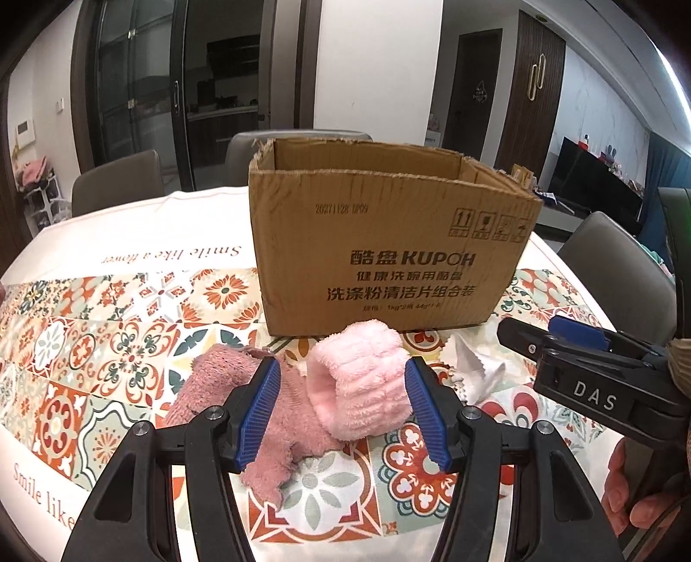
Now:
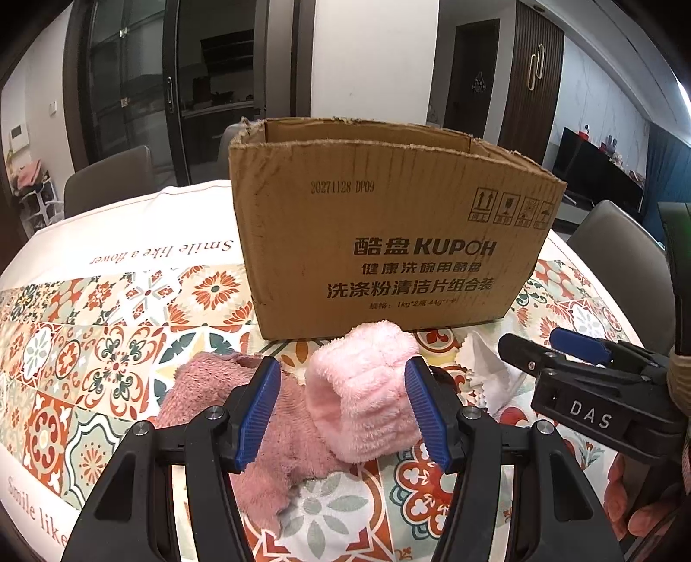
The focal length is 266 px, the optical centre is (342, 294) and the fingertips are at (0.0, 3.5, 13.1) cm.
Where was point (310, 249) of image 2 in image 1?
[314, 259]
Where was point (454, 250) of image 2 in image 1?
[437, 261]
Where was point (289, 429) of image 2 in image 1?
[291, 412]
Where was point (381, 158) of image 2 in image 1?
[374, 185]
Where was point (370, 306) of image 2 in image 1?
[364, 308]
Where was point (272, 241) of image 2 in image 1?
[282, 252]
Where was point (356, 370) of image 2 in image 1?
[349, 358]
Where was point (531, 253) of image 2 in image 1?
[509, 264]
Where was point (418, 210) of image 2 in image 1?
[405, 228]
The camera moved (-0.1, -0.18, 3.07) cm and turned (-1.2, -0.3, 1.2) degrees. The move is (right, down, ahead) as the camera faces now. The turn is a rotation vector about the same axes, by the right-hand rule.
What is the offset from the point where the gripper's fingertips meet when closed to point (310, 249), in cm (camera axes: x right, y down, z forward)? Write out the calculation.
Match in image 1: (314, 259)
Lens distortion: small
With the camera's turn undone = (314, 259) rotated by (1.2, 0.3, -1.2) degrees = (315, 254)
Shift in x = 315 - 310 = 5 px, too small to triangulate
Estimated depth ≈ 15.1 cm
Right of the camera = (x - centre x) · depth / focal length = (310 - 342) · 15.1 / 266 = -1.8 cm
Down from the camera = (y - centre y) · depth / focal length = (249 - 294) · 15.1 / 266 = -2.6 cm
From the fingertips = (right, down, depth) - fingertips = (-1.8, -2.6, 15.1) - (0.0, 3.5, 13.1) = (-1.8, -6.1, 2.0) cm
Between the fingers? no
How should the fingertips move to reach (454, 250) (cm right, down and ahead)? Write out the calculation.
Match in image 1: (437, 261)
Lens distortion: too large to triangulate
Estimated depth ≈ 16.5 cm
Right of the camera ≈ 7.5 cm
Down from the camera ≈ -2.9 cm
From the fingertips = (right, down, depth) - fingertips = (7.5, -2.9, 16.5) - (0.0, 3.5, 13.1) = (7.5, -6.4, 3.4) cm
Between the fingers? no
